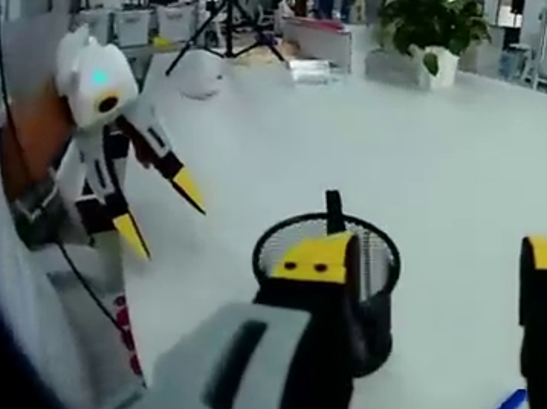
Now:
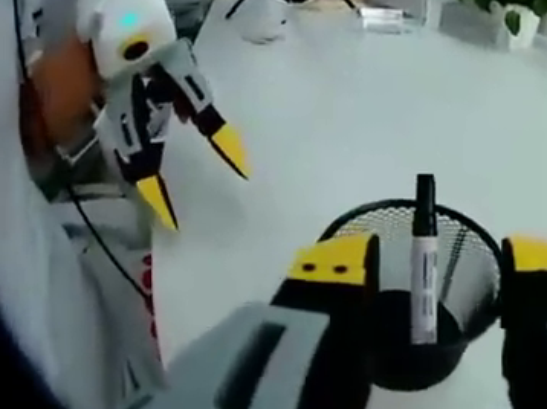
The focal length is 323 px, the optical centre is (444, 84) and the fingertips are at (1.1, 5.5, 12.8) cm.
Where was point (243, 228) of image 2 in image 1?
[204, 256]
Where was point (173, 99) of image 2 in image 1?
[136, 148]
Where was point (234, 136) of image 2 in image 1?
[191, 178]
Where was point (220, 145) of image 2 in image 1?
[181, 185]
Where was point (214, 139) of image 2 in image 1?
[175, 180]
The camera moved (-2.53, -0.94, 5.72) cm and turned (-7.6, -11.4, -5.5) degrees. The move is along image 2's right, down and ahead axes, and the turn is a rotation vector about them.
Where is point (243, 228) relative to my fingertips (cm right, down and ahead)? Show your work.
In image 1: (204, 256)
Lens distortion: too large to triangulate
Depth by eye ≈ 21.7 cm
Right of the camera ≈ -17.2 cm
Down from the camera ≈ 12.4 cm
Offset = (right, down, depth) - fingertips = (-17.2, 12.4, 21.7) - (1.1, 5.5, 12.8) = (-18.3, 6.9, 8.9) cm
Would the fingertips close on that exact spot? no
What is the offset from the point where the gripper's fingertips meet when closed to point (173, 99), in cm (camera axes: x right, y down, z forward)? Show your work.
In image 1: (136, 148)
Lens distortion: too large to triangulate
Depth by eye ≈ 20.6 cm
Right of the camera ≈ -23.5 cm
Down from the camera ≈ 1.3 cm
Offset = (right, down, depth) - fingertips = (-23.5, 1.3, 20.6) - (1.1, 5.5, 12.8) = (-24.6, -4.2, 7.8) cm
Would the fingertips close on that exact spot? no
